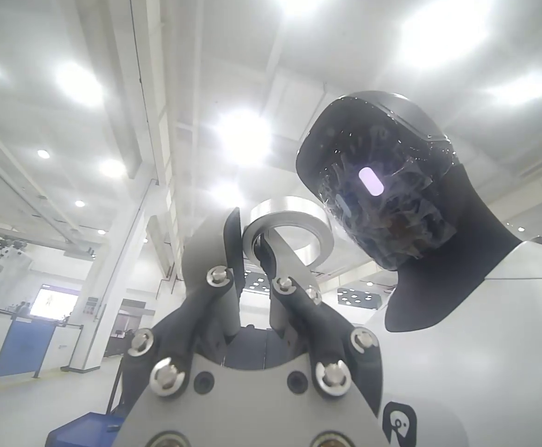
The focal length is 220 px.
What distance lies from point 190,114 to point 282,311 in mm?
6266

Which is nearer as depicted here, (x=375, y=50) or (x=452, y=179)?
(x=452, y=179)

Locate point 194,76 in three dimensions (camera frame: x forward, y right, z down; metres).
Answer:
(4.621, -1.628, -3.166)

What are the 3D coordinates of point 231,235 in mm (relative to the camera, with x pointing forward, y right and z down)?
(115, -21, 6)

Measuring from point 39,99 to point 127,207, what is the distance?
10.014ft

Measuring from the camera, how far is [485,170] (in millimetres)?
5365

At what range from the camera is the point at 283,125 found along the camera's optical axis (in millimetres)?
5305

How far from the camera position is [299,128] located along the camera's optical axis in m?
5.296

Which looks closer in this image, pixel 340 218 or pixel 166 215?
pixel 340 218

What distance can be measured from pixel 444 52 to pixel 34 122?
8.145 m

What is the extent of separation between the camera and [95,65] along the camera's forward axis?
416.1 centimetres

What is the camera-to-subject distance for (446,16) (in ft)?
10.552

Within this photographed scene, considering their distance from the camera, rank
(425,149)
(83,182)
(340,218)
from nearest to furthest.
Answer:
(425,149) < (340,218) < (83,182)

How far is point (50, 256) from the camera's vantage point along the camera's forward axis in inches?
219.51

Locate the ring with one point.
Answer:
(292,216)

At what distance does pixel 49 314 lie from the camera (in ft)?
15.317

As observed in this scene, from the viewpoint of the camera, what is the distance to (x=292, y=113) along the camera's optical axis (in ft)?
16.425

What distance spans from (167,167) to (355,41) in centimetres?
512.9
